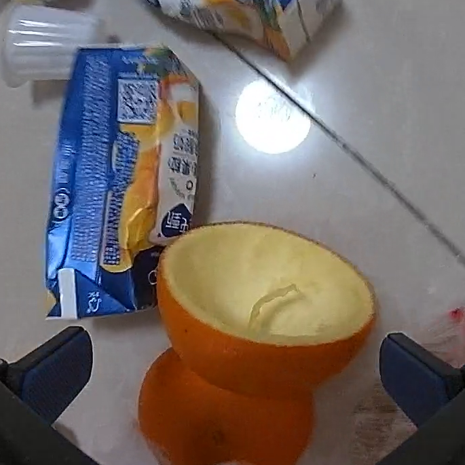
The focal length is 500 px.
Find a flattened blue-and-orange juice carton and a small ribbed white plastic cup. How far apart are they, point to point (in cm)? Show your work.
Flattened blue-and-orange juice carton: at (118, 182), depth ≈ 18.7 cm
Small ribbed white plastic cup: at (48, 44), depth ≈ 20.5 cm
Difference in the image plane ≈ 7.8 cm
Depth difference = 20.5 - 18.7 = 1.8 cm
Total distance = √(difference in the image plane² + depth difference²) = √(7.8² + 1.8²) = 8.0 cm
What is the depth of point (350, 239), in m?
0.205
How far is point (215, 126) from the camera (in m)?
0.216
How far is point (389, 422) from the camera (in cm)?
19.7
